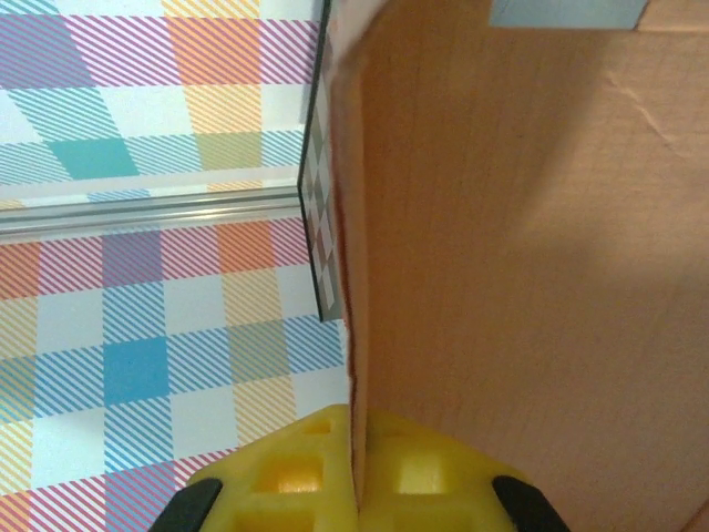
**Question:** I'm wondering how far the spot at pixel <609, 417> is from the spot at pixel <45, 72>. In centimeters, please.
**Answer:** ~55 centimeters

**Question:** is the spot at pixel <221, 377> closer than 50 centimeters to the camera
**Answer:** No

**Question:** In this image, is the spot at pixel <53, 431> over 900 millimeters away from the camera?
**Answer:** No

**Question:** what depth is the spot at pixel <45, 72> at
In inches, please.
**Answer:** It's about 17 inches away.

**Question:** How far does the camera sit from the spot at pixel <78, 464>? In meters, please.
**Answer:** That's 0.57 meters.

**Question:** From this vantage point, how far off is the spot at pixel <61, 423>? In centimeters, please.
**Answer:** It's about 59 centimeters away.

